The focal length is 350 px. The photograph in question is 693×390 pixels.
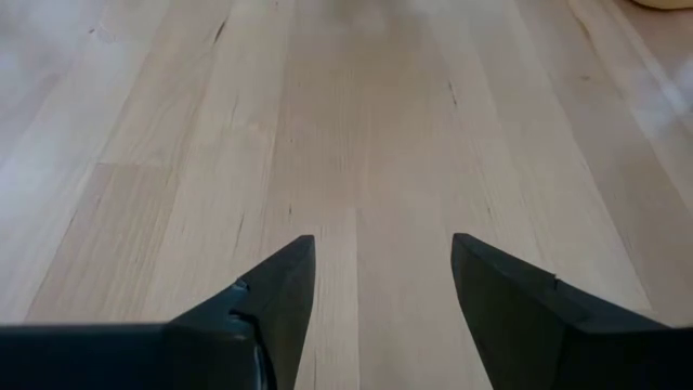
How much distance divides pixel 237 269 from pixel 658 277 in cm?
20.9

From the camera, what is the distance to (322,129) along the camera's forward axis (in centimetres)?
21.4

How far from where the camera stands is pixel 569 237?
0.185 meters

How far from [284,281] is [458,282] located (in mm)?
52

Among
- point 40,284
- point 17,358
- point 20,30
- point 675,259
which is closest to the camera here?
point 17,358

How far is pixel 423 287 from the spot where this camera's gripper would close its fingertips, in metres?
0.068

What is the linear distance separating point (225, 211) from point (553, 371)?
15.6 cm

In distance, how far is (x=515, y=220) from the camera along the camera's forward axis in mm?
188

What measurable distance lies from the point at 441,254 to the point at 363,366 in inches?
2.57

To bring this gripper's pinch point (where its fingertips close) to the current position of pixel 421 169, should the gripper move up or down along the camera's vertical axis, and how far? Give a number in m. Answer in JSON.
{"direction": "up", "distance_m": 0.032}

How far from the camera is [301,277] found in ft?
0.289

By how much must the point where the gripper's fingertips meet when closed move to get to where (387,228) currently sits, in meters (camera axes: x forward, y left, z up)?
(0.072, -0.011, 0.001)

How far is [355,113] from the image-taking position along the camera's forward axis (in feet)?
0.731

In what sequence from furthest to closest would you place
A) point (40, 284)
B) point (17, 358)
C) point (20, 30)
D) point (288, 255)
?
point (20, 30)
point (40, 284)
point (288, 255)
point (17, 358)

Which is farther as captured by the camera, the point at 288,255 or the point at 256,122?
the point at 256,122

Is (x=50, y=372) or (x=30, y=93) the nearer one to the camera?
(x=50, y=372)

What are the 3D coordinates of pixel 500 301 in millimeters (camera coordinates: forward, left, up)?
(77, -34, -24)

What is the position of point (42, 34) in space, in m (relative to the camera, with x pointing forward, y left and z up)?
(0.244, 0.211, 0.111)

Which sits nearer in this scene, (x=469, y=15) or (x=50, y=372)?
(x=50, y=372)

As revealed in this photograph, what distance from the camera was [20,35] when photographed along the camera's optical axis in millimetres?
242

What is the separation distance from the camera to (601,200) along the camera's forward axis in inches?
7.83

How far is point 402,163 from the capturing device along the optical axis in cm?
20.4

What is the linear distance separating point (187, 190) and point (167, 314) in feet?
0.210

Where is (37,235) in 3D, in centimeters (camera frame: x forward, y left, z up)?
(16.7, 14.7, -2.0)

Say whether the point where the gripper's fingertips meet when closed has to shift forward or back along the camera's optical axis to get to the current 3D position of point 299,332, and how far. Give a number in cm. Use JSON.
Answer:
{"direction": "back", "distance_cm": 2.1}

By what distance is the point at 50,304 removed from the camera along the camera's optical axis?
0.496 feet

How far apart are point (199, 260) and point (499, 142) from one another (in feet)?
0.601
